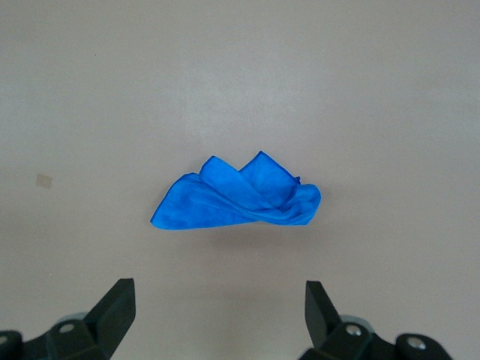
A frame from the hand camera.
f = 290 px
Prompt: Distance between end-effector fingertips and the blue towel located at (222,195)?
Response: Roughly 38.2 cm.

